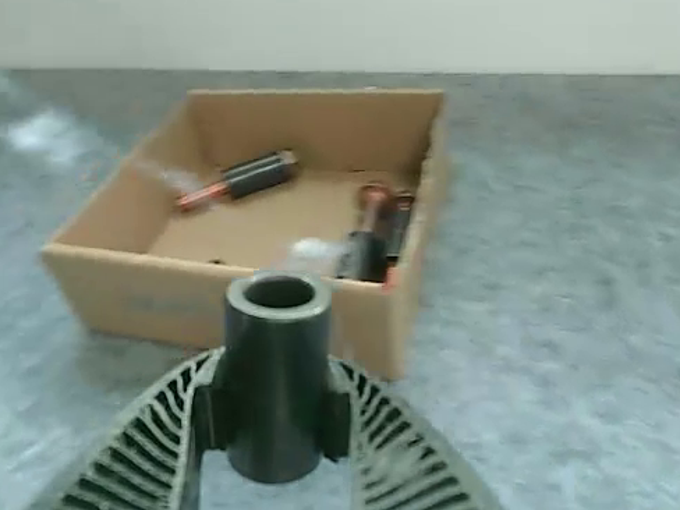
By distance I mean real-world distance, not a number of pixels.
Give me the direct distance from point [429, 240] to point [68, 336]. Roughly is fine. Don't use digits. -> eighteen centimetres
Is the separation between point [147, 167] and the camera under 15 centimetres? -> no
For point [68, 336] and point [222, 269], whose distance to the camera is larger? -> point [68, 336]
Guess how far point [623, 234] is from the lens. Roughly is fine. Don't use digits. -> thirty centimetres
Depth reading at point [153, 376]? Roughly is fine. Don't use digits. -> twenty-seven centimetres
